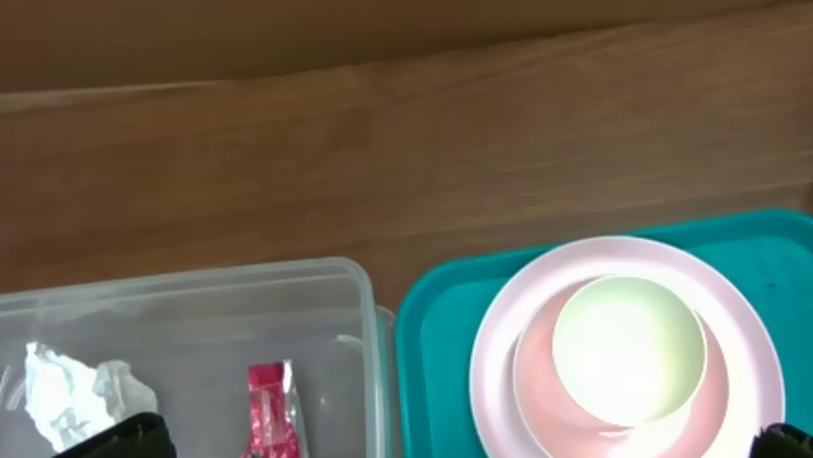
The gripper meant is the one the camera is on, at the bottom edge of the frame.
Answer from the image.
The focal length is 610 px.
Q1. What's the distance between the gripper's fingertips and the white tissue wad? Round it. Spell it out.
A1. thirty-six centimetres

